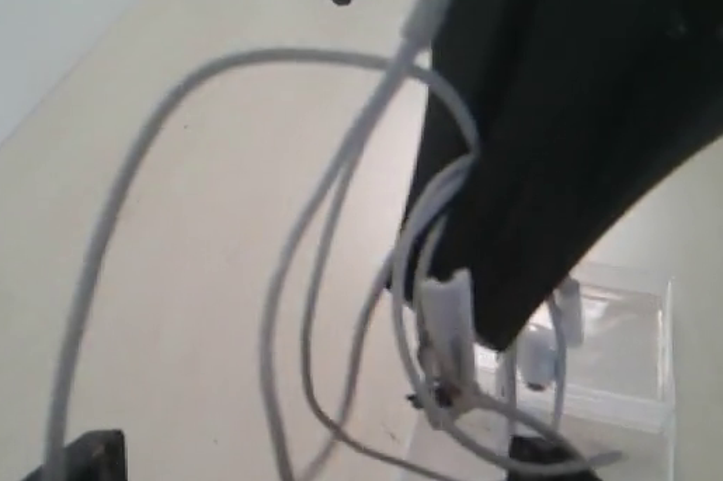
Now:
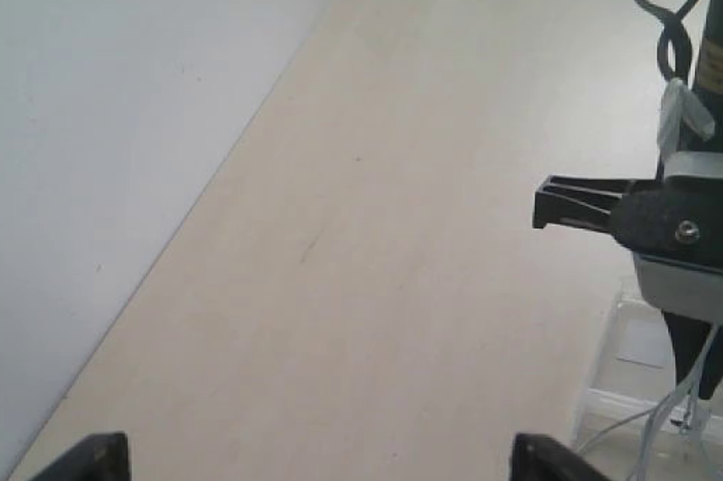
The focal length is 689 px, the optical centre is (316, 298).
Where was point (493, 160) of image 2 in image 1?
[332, 135]
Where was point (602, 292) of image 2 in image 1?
hidden
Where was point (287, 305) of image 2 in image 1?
[92, 278]
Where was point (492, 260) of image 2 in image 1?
[332, 231]
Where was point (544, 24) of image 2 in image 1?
[380, 15]
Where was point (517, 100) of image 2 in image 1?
[356, 80]
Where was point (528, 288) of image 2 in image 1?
[371, 259]
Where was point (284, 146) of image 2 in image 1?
[99, 112]
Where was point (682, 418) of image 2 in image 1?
[534, 386]
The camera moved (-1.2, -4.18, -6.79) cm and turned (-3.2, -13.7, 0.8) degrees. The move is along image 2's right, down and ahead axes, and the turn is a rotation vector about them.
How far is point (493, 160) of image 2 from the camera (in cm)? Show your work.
Match in image 1: (332, 135)
Lens distortion: small
With the camera's turn undone = (332, 135) rotated by (3.2, 13.7, -0.8) degrees = (500, 86)
Parallax in y = 86 − 160 = -74 px
Pixels from centre = 86 − 298 = -212 px
Depth = (focal length × move down − pixels from centre × move ahead) / parallax = (689 × (-4.18) − (-212) × (-6.79)) / (-74) = (-2880.02 − 1439.48) / (-74) = -4319.5 / (-74) = 58.4 cm
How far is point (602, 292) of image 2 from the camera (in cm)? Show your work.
Match in image 1: hidden, so can't triangulate
Depth by eye ≈ 45.0 cm
